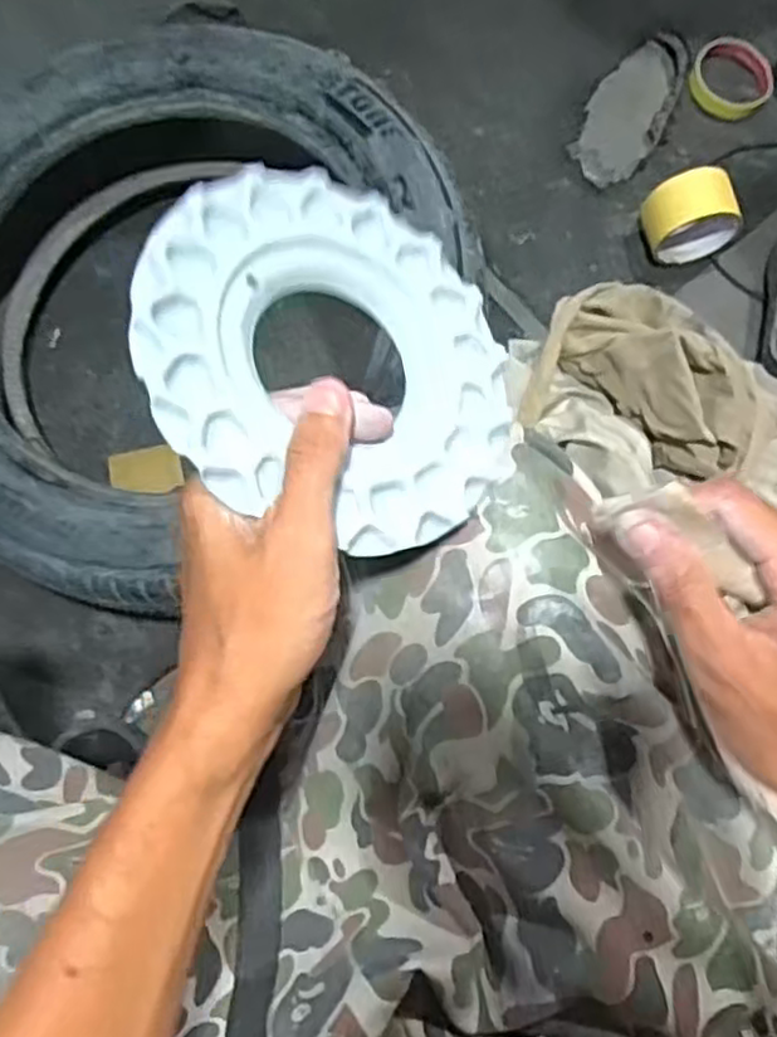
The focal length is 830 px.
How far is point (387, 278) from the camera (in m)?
0.345
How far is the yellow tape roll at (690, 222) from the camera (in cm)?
81.4
